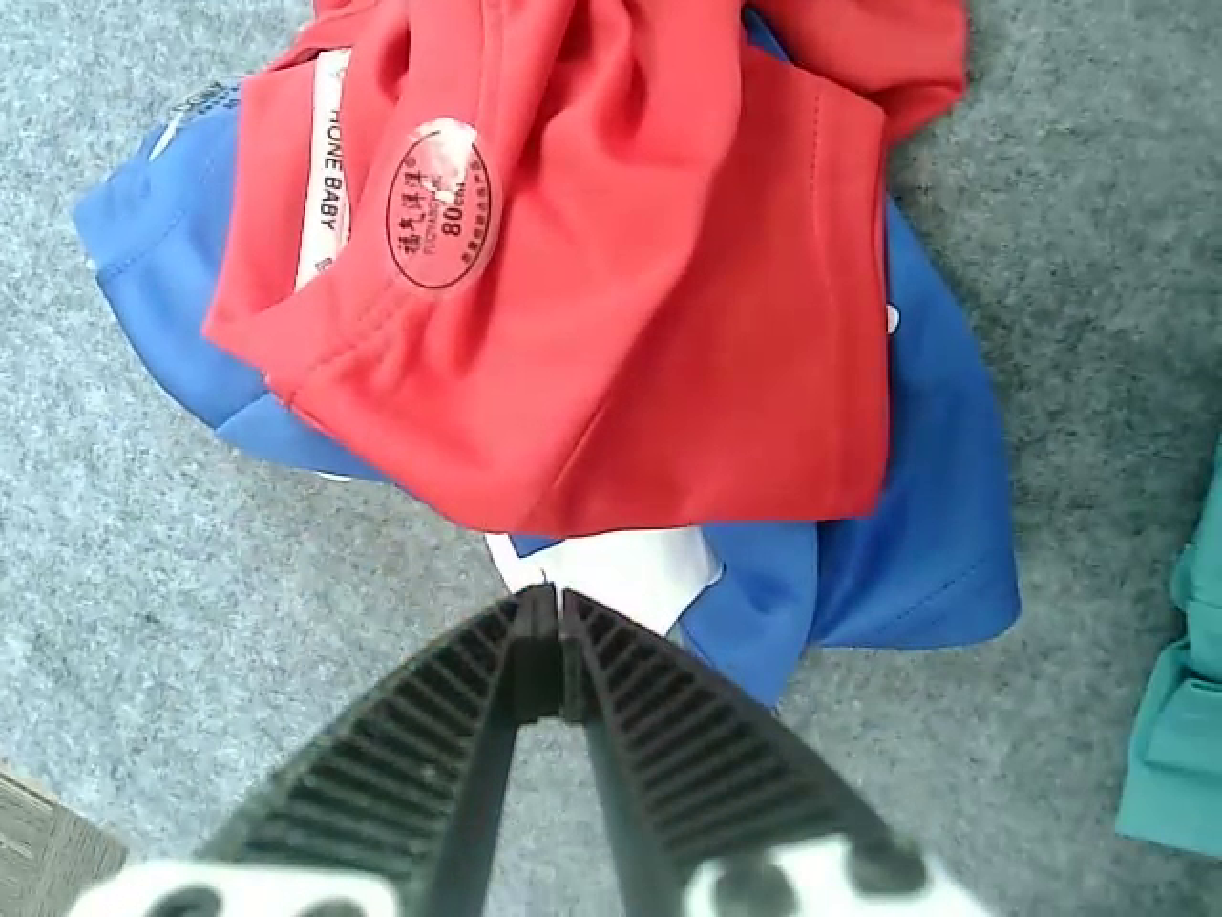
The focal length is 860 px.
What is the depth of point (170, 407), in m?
0.302
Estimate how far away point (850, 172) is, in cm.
21.0
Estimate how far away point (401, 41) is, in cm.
18.9
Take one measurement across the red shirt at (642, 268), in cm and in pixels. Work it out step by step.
True size ≈ 15.2 cm
Endpoints: (224, 268), (881, 268)
Size in the image = 881 − 224 = 657 px
